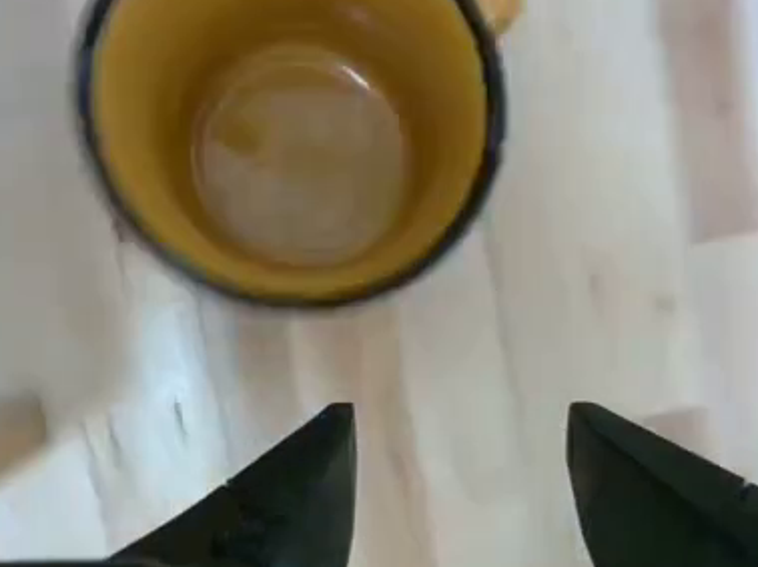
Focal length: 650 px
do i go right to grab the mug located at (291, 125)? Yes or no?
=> No
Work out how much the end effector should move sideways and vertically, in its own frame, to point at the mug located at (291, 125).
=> Left 2.3 inches, then up 1.6 inches
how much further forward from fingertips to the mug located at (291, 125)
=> 7.1 inches
